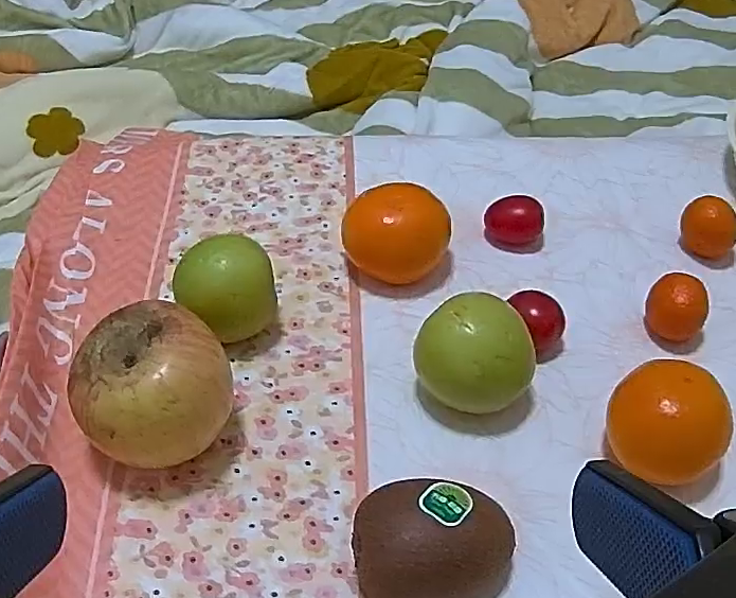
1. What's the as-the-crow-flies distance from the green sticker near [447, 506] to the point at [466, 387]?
6.9 centimeters
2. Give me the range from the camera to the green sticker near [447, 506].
28.6 centimeters
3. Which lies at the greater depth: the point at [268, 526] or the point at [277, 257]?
the point at [277, 257]
